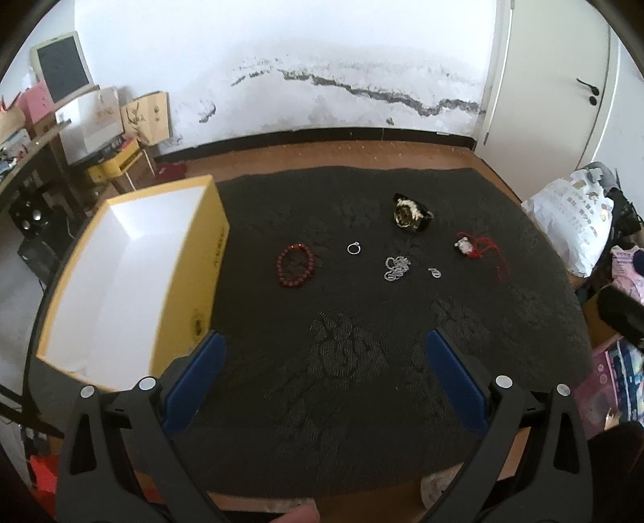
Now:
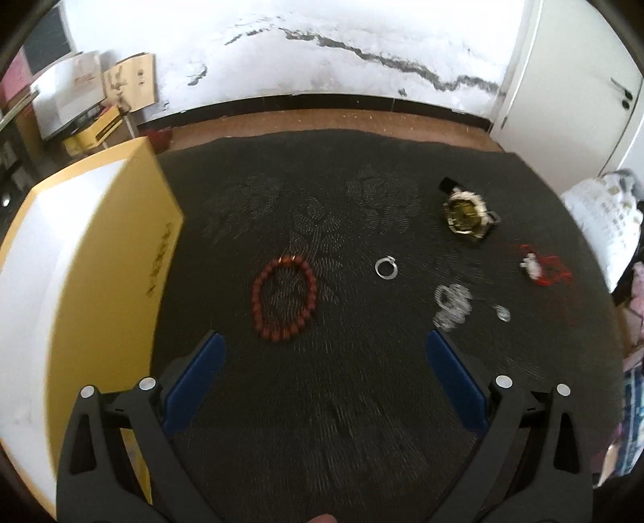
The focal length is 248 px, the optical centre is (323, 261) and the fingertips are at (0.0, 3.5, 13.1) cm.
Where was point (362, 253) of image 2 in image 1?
[340, 241]
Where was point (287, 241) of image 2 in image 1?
[296, 236]
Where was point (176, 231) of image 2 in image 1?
[227, 232]
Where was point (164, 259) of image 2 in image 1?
[221, 248]
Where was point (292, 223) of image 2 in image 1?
[298, 227]
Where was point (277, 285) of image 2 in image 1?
[290, 259]
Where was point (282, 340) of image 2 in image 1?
[294, 285]
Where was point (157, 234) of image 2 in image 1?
[218, 233]
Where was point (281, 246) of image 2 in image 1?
[293, 239]
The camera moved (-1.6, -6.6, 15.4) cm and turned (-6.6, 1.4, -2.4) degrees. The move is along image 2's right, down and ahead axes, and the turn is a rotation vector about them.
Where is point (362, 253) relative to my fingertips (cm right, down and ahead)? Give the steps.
Match in image 1: (340, 241)
Lens distortion: small
Without the rotation = (340, 241) rotated by (6.6, -1.4, 2.4) degrees = (336, 213)
Parallax in y = 213 - 253 = -40 px
Pixels from centre = 213 - 261 = -48 px
Depth = (focal length * move down - pixels from centre * move ahead) / parallax = (248 * (-6.6) - (-48) * 15.4) / (-40) = (-1636.8 - (-739.2)) / (-40) = -897.6 / (-40) = 22.4 cm
Right of the camera = (x - centre x) * depth / focal length = (362 - 323) * 22.4 / 248 = 3.5 cm
Down from the camera = (y - centre y) * depth / focal length = (253 - 261) * 22.4 / 248 = -0.7 cm
From the fingertips = (right, down, depth) - fingertips = (3.5, -0.7, 22.4) - (0.0, 3.5, 13.1) = (3.5, -4.2, 9.3) cm
Between the fingers? no
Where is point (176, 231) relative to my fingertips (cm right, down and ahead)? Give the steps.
Match in image 1: (227, 232)
Lens distortion: too large to triangulate
Depth by eye ~ 22.0 cm
Right of the camera ~ -14.9 cm
Down from the camera ~ -3.0 cm
From the fingertips = (right, down, depth) - fingertips = (-14.9, -3.0, 22.0) - (0.0, 3.5, 13.1) = (-14.9, -6.5, 8.9) cm
Between the fingers? no
